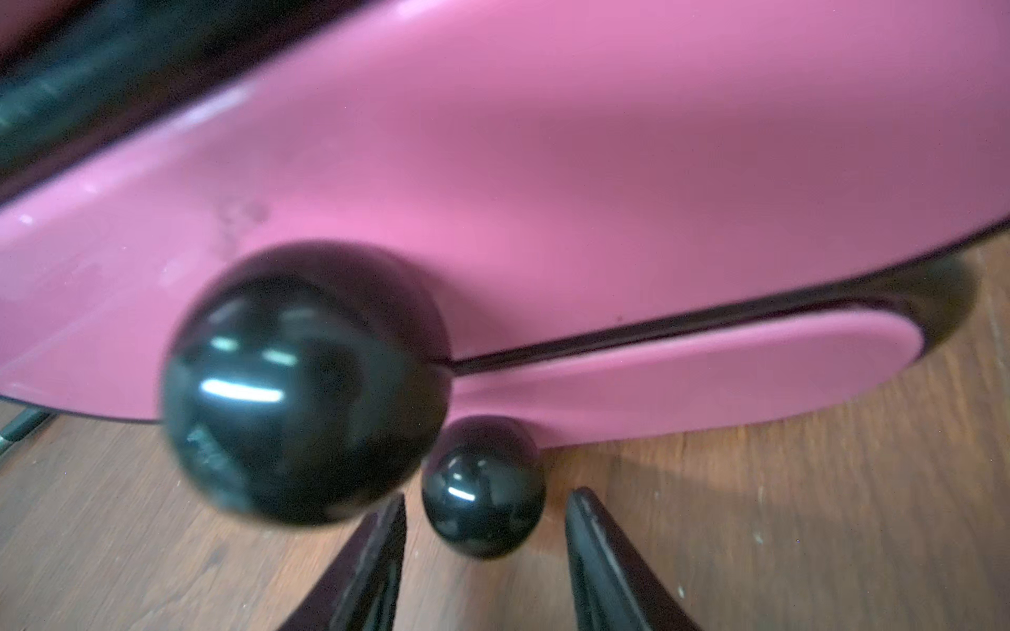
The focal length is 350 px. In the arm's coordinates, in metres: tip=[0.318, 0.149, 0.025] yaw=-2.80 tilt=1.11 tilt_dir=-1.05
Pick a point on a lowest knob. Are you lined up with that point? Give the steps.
Lowest knob: pixel (483, 487)
Going straight down, the gripper lands at: (494, 513)
Offset right in the picture ~ 0.006 m (measured in the arm's xy plane; from this camera angle, the point appears left of the landing spot)
Offset up in the picture ~ 0.001 m
Picture right, in the arm's axes = (cos(yaw), sin(yaw)) = (cos(-2.80), sin(-2.80)) = (-0.942, -0.335)
Picture up, in the arm's axes = (-sin(yaw), cos(yaw)) = (0.335, -0.942)
Move = offset right * picture right + offset up * picture up = 0.006 * (-0.942, -0.335) + 0.001 * (0.335, -0.942) = (-0.005, -0.003) m
New position = tip + move = (0.318, 0.149) + (-0.005, -0.003) = (0.313, 0.146) m
Length of the move = sqrt((-0.005)**2 + (-0.003)**2) = 0.006 m
Lined up (within 0.02 m)? 0.006 < 0.02, so yes
